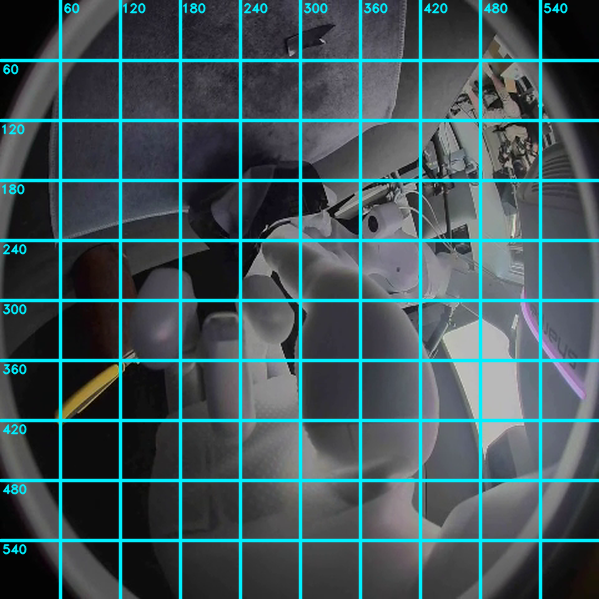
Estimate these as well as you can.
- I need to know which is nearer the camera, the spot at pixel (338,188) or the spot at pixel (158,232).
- the spot at pixel (158,232)
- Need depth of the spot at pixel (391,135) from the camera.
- roughly 24.5 centimeters
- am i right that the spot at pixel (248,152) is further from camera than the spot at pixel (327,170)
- no
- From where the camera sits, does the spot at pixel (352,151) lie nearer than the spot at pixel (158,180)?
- no
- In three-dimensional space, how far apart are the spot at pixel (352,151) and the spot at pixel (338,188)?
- roughly 18.3 centimeters
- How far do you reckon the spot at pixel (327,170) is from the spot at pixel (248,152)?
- roughly 20.7 centimeters
